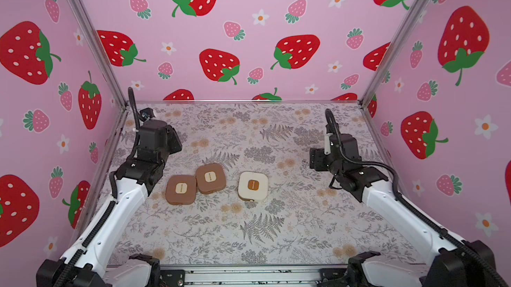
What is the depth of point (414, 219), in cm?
47.9
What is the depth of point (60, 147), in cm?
81.9
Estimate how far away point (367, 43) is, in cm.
103.6
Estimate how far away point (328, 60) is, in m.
1.10
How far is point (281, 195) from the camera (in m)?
0.93
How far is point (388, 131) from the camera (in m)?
1.09
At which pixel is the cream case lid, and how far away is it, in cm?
(253, 186), 92.6 cm
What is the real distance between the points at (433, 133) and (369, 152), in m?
0.25
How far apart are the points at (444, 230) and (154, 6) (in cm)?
100.9
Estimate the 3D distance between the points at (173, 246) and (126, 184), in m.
0.41
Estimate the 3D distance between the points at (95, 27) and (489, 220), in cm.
138.1
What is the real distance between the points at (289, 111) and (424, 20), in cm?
59.4
